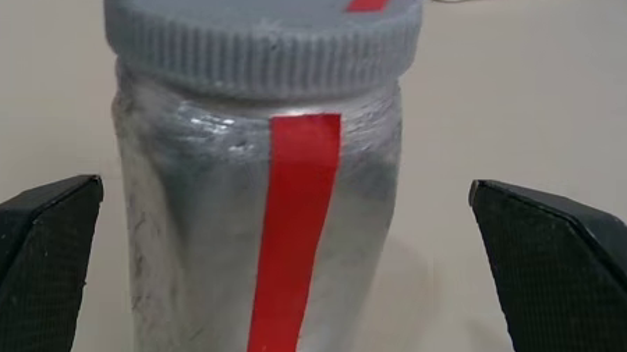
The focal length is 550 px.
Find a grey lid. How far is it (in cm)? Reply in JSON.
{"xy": [231, 21], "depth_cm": 6.5}
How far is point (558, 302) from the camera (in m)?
0.076
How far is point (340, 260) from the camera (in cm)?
8.7
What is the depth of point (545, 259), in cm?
7.9
